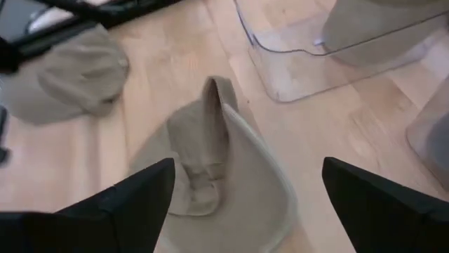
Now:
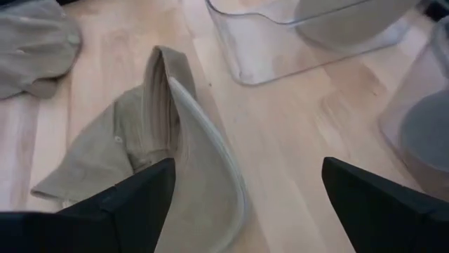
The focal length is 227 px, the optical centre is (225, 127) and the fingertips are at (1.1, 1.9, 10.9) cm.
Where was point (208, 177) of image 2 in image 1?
[259, 185]
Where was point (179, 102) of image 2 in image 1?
[231, 124]
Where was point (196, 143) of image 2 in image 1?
[249, 158]
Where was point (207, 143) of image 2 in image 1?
[258, 158]
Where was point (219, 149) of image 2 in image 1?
[271, 162]
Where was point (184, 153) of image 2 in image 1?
[236, 165]
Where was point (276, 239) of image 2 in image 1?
[319, 239]
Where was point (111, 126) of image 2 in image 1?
[168, 142]
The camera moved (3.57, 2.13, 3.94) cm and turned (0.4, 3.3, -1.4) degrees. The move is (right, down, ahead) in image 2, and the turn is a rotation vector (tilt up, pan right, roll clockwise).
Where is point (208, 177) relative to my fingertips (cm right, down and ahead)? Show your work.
Same point in image 1: (259, 185)
Lens distortion: small
With the camera's turn undone = (259, 185) rotated by (-0.4, -3.3, 1.4) degrees = (244, 187)
Shift in x = 244 − 208 = 36 px
Pixels from centre = 244 − 225 = 19 px
Depth = (focal length × move right − pixels from centre × move ahead) ÷ shift = (227 × 3.57 − 19 × 3.94) ÷ 36 = (810.39 − 74.86) ÷ 36 = 735.53 ÷ 36 = 20.4 cm
Right of the camera = (x − centre x) × depth ÷ focal length = (208 − 225) × 20.4 ÷ 227 = -1.5 cm
Down from the camera = (y − centre y) × depth ÷ focal length = (177 − 127) × 20.4 ÷ 227 = 4.5 cm
Offset = (right, down, depth) − fingertips = (-1.5, 4.5, 20.4) − (1.1, 1.9, 10.9) = (-2.6, 2.6, 9.5) cm
Would the fingertips close on that exact spot? no
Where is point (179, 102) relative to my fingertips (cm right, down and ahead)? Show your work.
Same point in image 1: (231, 124)
Lens distortion: small
With the camera's turn undone = (231, 124) rotated by (-0.4, -3.3, 1.4) degrees = (218, 126)
Shift in x = 218 − 179 = 39 px
Pixels from centre = 218 − 225 = -7 px
Depth = (focal length × move right − pixels from centre × move ahead) ÷ shift = (227 × 3.57 − (-7) × 3.94) ÷ 39 = (810.39 − (-27.58)) ÷ 39 = 837.97 ÷ 39 = 21.5 cm
Right of the camera = (x − centre x) × depth ÷ focal length = (179 − 225) × 21.5 ÷ 227 = -4.4 cm
Down from the camera = (y − centre y) × depth ÷ focal length = (102 − 127) × 21.5 ÷ 227 = -2.4 cm
Offset = (right, down, depth) − fingertips = (-4.4, -2.4, 21.5) − (1.1, 1.9, 10.9) = (-5.5, -4.3, 10.6) cm
Would the fingertips close on that exact spot? no
